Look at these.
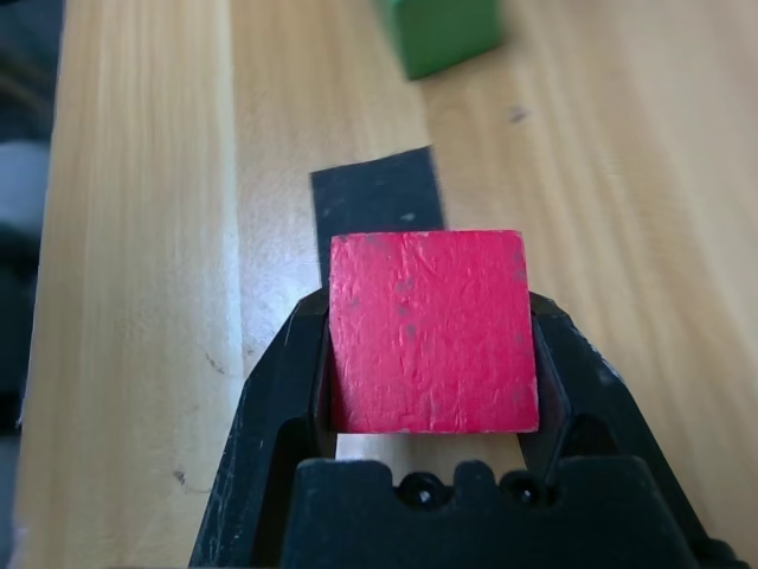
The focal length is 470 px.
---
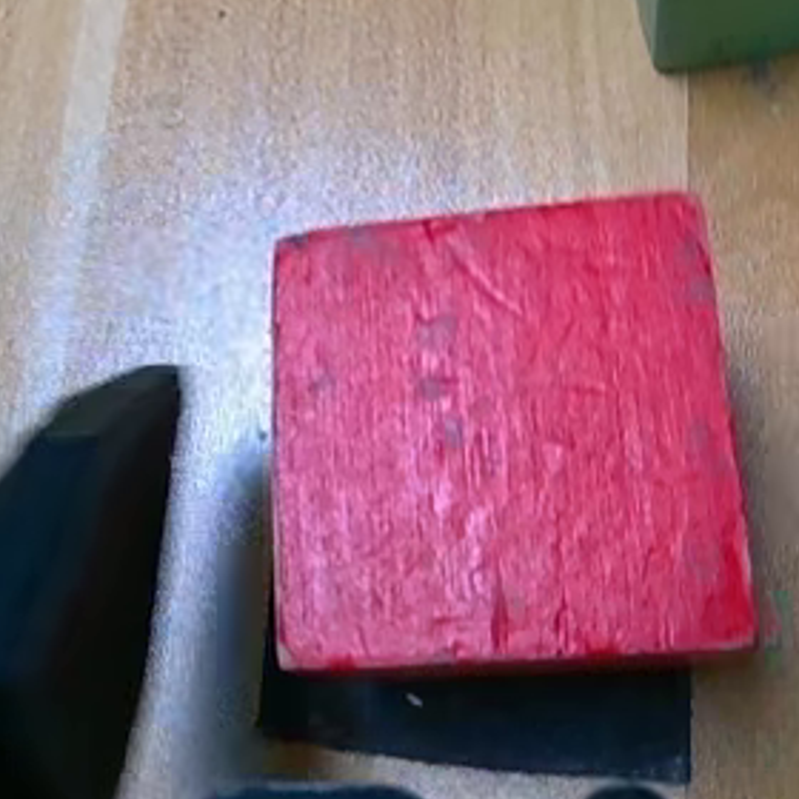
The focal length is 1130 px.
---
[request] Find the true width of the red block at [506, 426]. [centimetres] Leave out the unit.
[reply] 4.1
